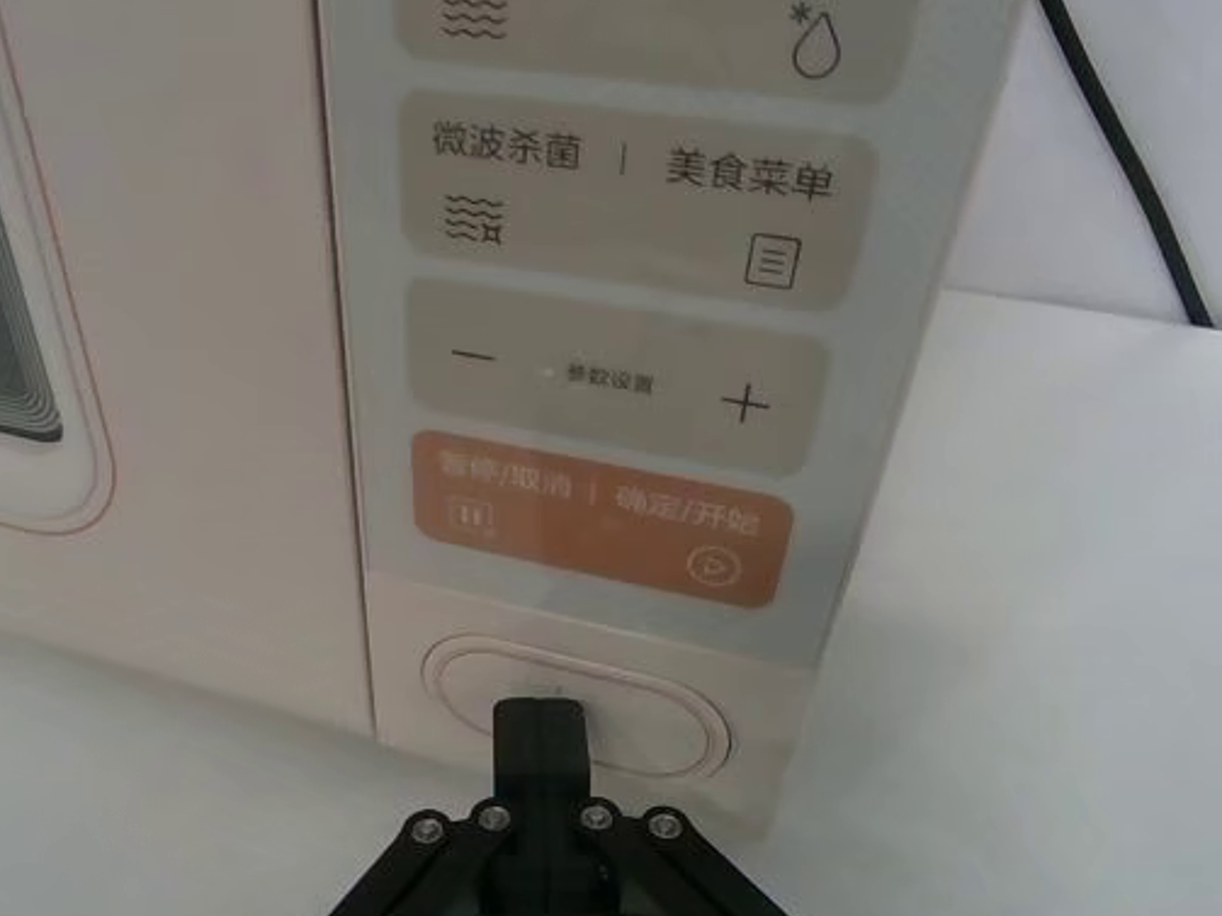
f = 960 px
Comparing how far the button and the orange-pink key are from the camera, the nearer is the orange-pink key.
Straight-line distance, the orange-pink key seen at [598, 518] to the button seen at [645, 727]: 4.8 cm.
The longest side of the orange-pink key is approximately 5.9 cm.
